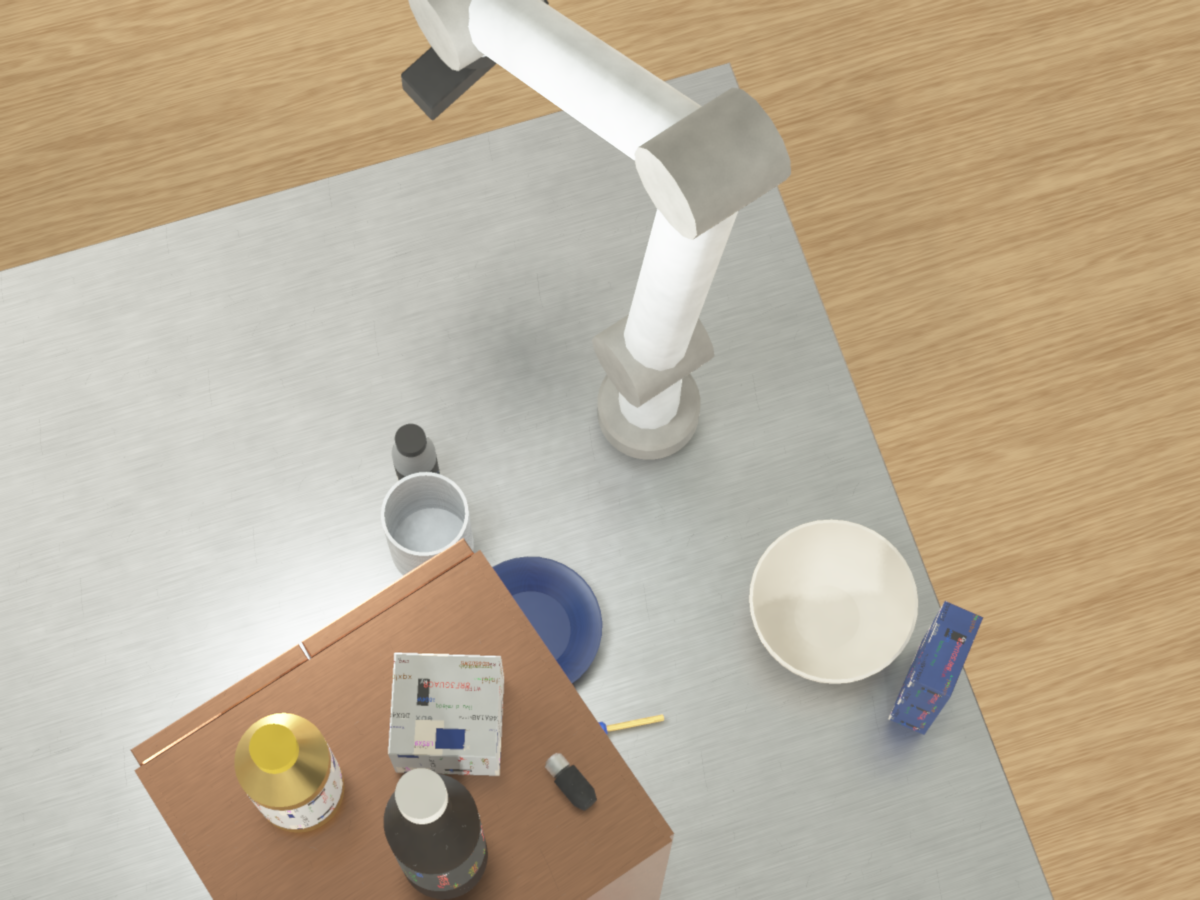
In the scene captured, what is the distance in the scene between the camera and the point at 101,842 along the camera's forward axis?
2.126m

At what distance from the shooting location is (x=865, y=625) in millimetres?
2195

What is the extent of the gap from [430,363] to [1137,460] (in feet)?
4.407

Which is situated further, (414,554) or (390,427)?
(390,427)

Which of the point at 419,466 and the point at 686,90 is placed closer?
the point at 419,466

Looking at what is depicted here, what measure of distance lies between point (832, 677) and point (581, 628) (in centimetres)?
25.1

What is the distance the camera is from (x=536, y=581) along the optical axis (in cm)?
220.4

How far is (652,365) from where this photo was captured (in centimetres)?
205.7

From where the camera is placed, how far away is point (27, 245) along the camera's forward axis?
10.921ft

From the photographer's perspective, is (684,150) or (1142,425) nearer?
(684,150)

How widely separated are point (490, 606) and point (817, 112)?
6.492 feet

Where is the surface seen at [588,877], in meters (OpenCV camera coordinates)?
(-0.008, 0.293, 1.518)

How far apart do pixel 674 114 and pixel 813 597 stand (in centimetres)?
70.5

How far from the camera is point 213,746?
5.074ft

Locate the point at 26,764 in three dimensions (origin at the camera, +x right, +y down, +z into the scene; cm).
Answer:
(-55.7, 30.5, 215.0)

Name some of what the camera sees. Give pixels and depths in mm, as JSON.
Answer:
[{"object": "bottle", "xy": [436, 834], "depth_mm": 1351}, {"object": "bowl", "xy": [833, 601], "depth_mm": 2205}]

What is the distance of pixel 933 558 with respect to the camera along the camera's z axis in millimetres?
3175

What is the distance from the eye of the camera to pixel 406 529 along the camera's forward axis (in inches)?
87.67
